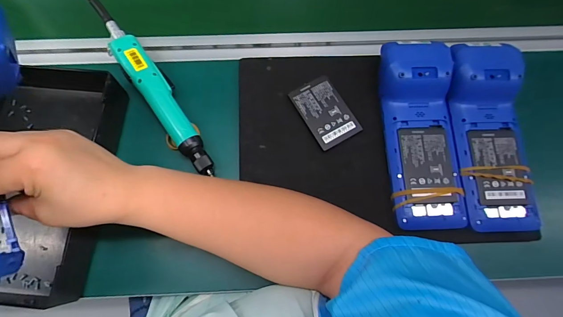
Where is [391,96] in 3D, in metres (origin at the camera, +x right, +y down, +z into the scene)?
(0.131, -0.074, 0.392)

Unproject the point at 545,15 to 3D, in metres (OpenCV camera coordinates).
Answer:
(0.375, -0.203, 0.464)

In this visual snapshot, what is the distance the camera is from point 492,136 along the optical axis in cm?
38.6

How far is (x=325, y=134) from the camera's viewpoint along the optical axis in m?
0.400

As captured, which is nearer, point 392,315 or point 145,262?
point 392,315

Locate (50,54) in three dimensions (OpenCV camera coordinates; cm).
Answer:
(-32.8, -14.8, 46.5)

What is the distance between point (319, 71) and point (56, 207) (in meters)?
0.321

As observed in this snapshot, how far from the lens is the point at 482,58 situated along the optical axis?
37.5cm

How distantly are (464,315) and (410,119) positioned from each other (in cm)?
23.2

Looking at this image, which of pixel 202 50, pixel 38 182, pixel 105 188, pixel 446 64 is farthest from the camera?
pixel 202 50

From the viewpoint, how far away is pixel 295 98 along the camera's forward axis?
415mm

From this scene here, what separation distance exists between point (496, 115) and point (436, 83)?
0.082 meters

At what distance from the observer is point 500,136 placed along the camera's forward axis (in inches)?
15.22

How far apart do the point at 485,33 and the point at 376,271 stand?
1.348 feet

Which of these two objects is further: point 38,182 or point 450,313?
point 38,182

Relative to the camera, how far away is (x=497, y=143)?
384mm

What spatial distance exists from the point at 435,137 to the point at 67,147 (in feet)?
1.241

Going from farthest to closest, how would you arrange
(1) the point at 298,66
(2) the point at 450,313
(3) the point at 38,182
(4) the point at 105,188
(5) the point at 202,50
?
(5) the point at 202,50
(1) the point at 298,66
(4) the point at 105,188
(3) the point at 38,182
(2) the point at 450,313

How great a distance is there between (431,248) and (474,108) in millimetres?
199

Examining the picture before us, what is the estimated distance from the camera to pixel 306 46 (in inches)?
18.50

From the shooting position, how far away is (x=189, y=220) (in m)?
0.299

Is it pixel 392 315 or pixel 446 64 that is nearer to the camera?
pixel 392 315

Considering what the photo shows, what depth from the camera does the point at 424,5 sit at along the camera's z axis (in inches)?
21.39
